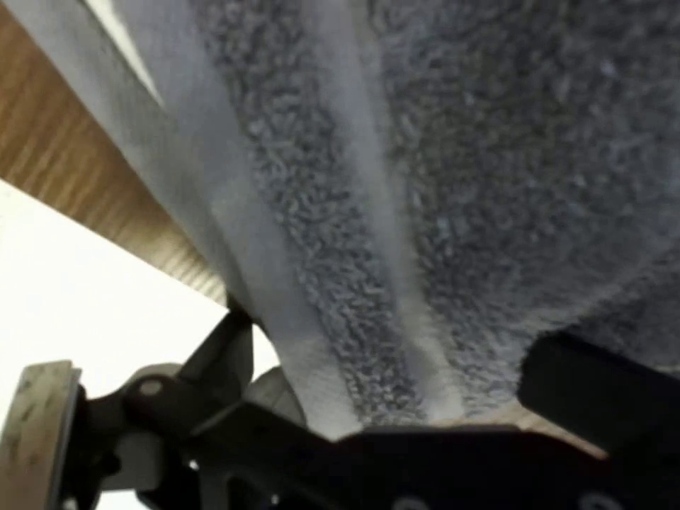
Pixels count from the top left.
Camera distance of the spot at [142, 304]? Roughly is fine.
115 centimeters
In this picture, how far from the camera is the spot at [394, 93]? Roughly is fine.
12 centimeters
camera to the spot at [198, 448] distance pls
Roughly is fine.
9 centimeters
What is the distance between the spot at [279, 217] and the spot at [142, 304], measured point to point? Roughly is fine.
112 centimeters
How much distance separates the camera from the spot at [507, 232]? Roughly is fine.
13 centimeters
Does the spot at [127, 134] fall at a range of less than 23 centimeters from the camera? (Y/N)
Y
How far apart are the spot at [507, 232] and the spot at [241, 261] in real space, point to point? Roughly is fine.
7 centimeters
In this photo, does the spot at [241, 261] lie less than 30 centimeters from the point the shot was taken from? (Y/N)
Y
